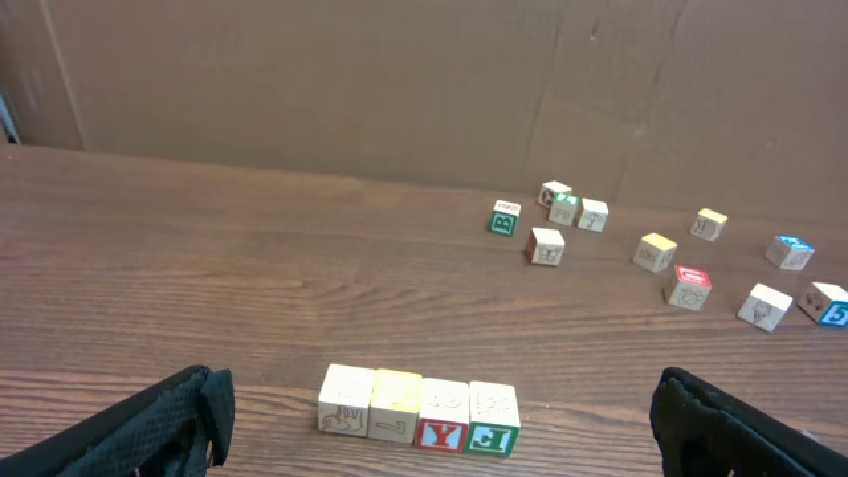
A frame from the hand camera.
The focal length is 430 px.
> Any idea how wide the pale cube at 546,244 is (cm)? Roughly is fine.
I'd estimate 4 cm.
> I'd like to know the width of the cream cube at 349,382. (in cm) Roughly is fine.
I'd put it at 3 cm.
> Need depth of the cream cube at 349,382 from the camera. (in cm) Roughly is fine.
Looks like 27 cm.
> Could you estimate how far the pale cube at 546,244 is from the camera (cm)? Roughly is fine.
45 cm or so.
